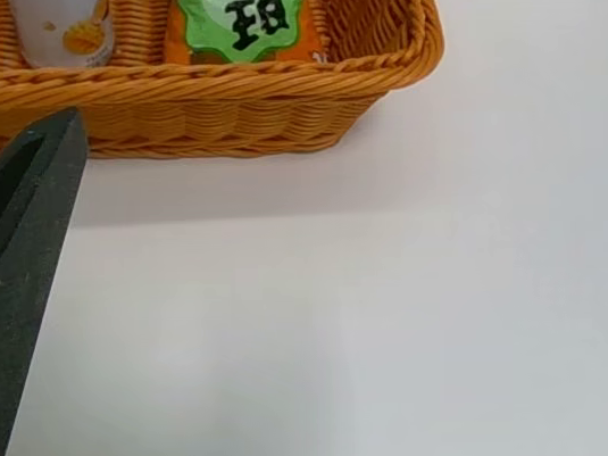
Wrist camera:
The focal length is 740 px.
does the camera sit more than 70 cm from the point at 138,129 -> no
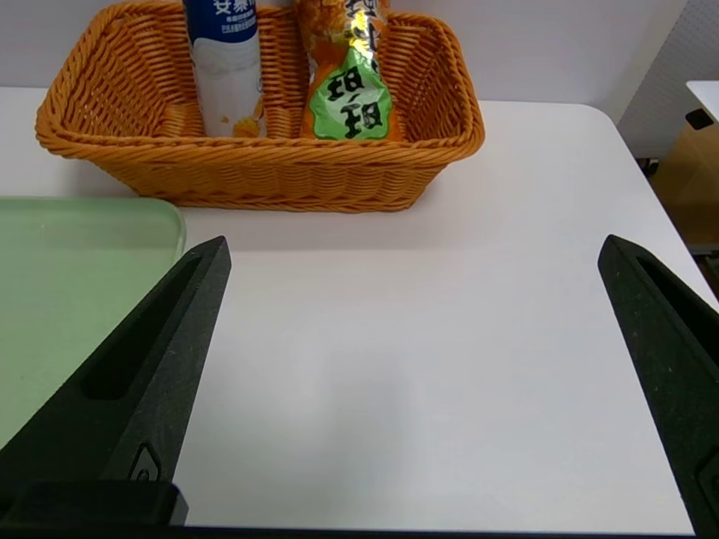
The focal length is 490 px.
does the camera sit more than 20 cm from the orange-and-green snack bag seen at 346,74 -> yes
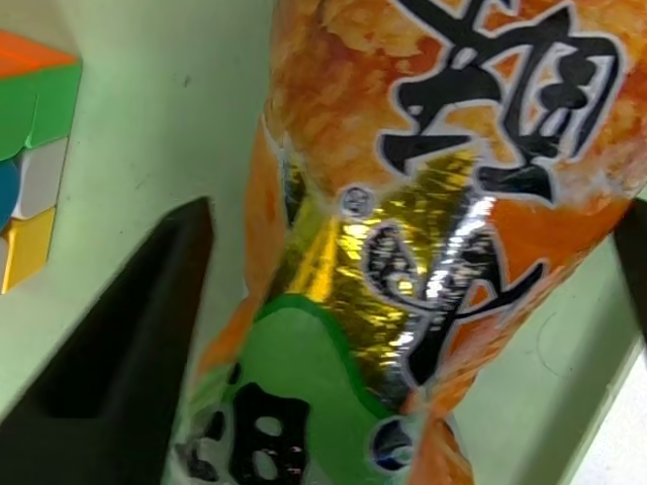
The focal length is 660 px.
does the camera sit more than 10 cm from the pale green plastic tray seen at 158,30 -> yes
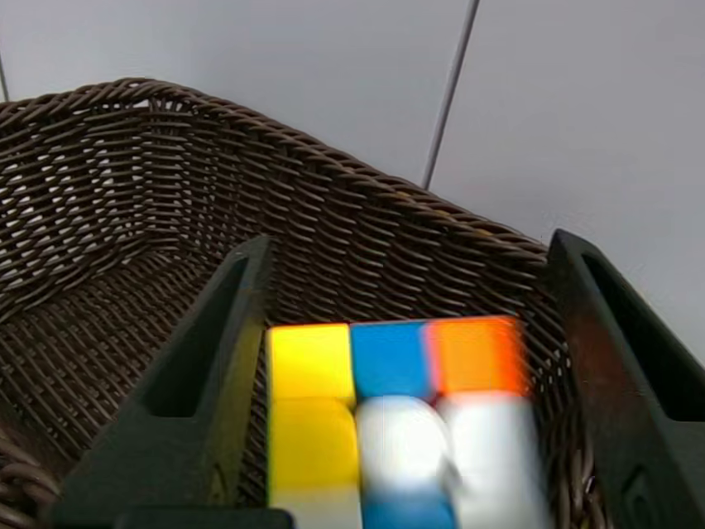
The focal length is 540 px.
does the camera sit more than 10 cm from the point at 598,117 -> yes
